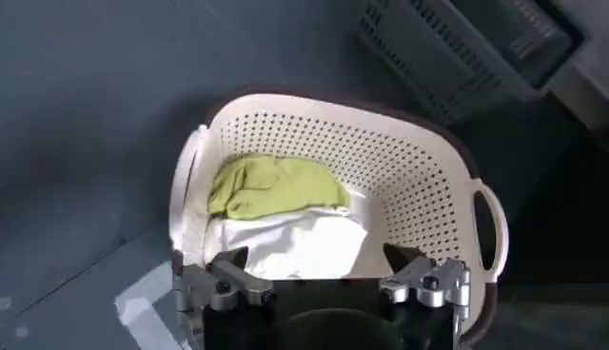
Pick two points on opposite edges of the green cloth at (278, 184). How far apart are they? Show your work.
Real span: about 9.1 cm
Edges: (278, 156), (278, 213)
Span in pixels = 213 - 156 = 57 px
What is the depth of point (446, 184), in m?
0.46
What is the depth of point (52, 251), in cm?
46.1
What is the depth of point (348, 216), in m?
0.50
